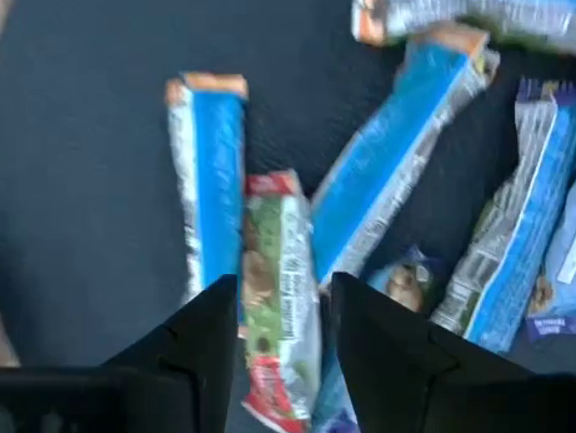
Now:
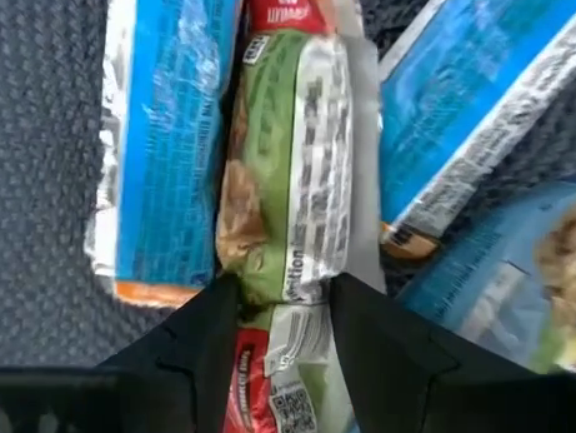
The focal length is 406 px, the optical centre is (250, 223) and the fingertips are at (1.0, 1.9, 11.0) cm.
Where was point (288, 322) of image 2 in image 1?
[287, 349]
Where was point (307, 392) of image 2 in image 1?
[301, 378]
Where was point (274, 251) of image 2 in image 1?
[274, 298]
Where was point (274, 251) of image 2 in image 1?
[274, 298]
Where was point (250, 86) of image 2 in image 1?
[254, 217]
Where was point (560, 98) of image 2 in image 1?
[390, 221]
